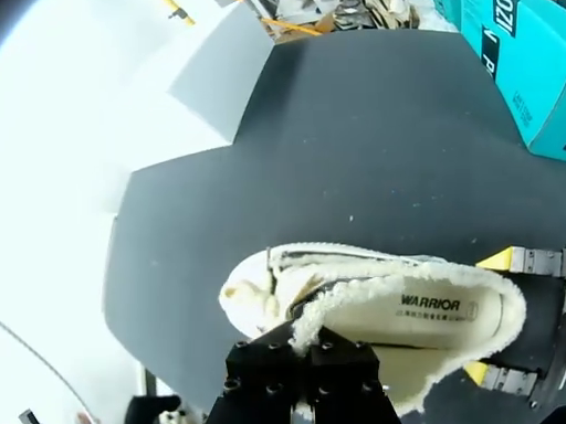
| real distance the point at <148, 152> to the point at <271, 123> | 264 mm. |
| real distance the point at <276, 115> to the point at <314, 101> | 59 mm. |
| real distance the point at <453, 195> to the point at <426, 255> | 69 mm. |
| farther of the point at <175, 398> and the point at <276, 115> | The point at <175, 398>. |
